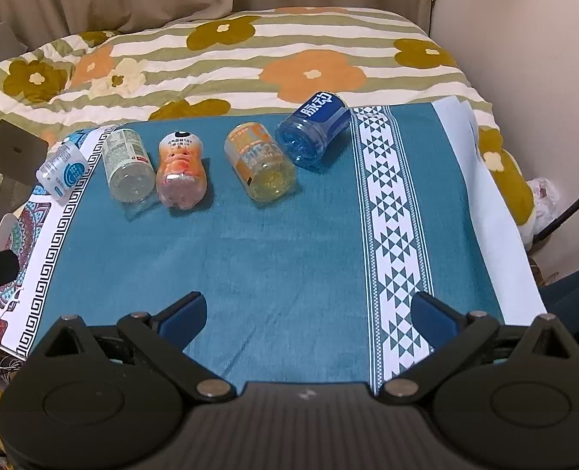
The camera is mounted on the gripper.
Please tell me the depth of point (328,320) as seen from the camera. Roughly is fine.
11 in

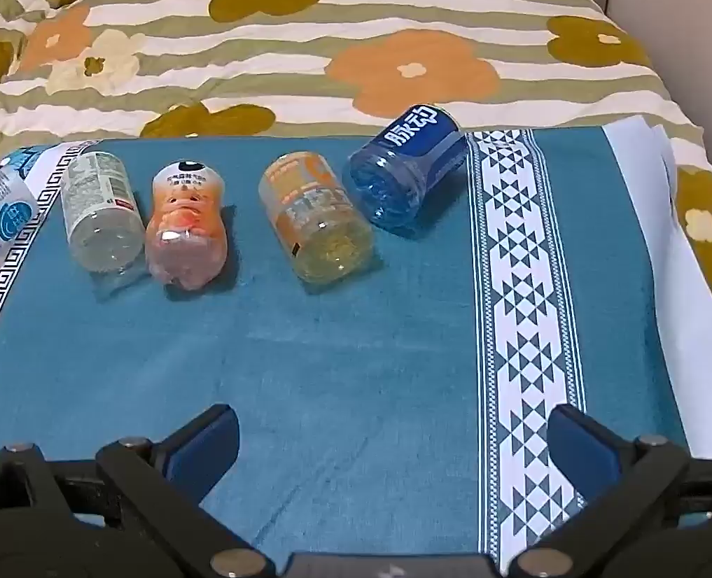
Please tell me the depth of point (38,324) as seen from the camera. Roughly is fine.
14 in

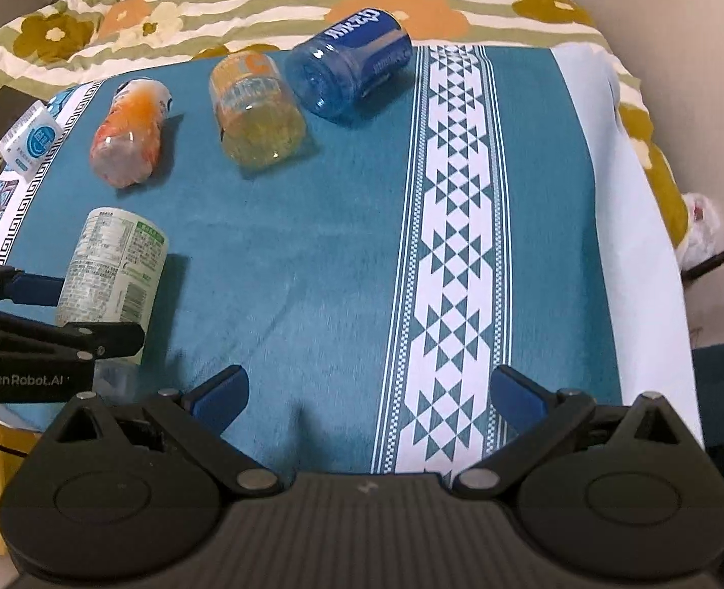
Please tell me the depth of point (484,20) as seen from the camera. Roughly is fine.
23 in

